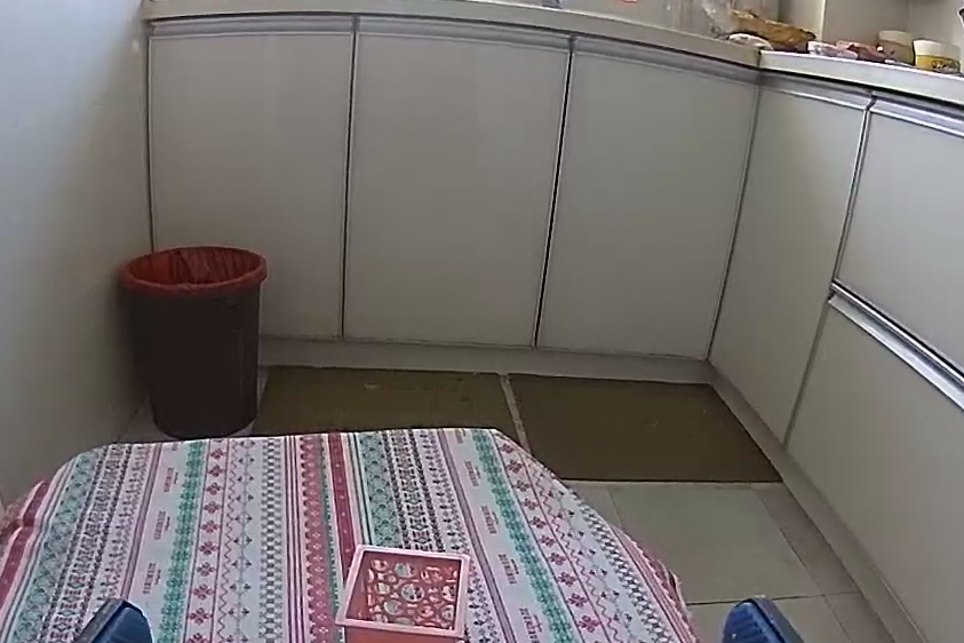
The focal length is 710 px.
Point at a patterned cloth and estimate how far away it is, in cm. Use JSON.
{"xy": [177, 539], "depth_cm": 60.1}
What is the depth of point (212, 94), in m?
1.171
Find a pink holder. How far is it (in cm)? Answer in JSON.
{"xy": [406, 601], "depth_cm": 48.1}
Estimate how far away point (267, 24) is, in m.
1.116
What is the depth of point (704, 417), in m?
1.418
